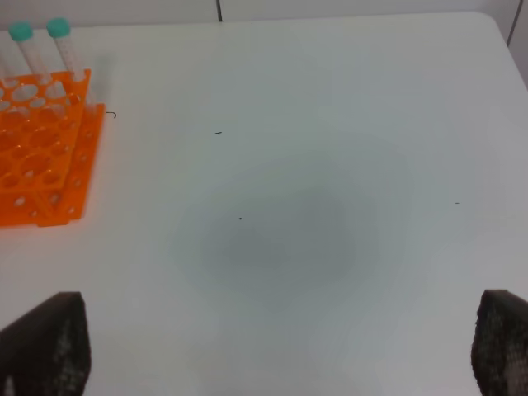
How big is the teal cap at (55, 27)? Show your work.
Real size: about 2.1 cm
Opposite edges: (47, 30), (68, 25)
Apparent size = sqrt((68 - 47)^2 + (30 - 25)^2) = 22 px
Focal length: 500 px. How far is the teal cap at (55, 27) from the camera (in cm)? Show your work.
Distance = focal length * real size / apparent size = 500 * 2.1 / 22 = 47.7 cm
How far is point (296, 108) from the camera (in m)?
0.573
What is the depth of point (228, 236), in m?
0.457
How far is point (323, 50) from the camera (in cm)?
64.7
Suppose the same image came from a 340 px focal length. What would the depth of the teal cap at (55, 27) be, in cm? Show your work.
Distance = focal length * real size / apparent size = 340 * 2.1 / 22 = 32.5 cm
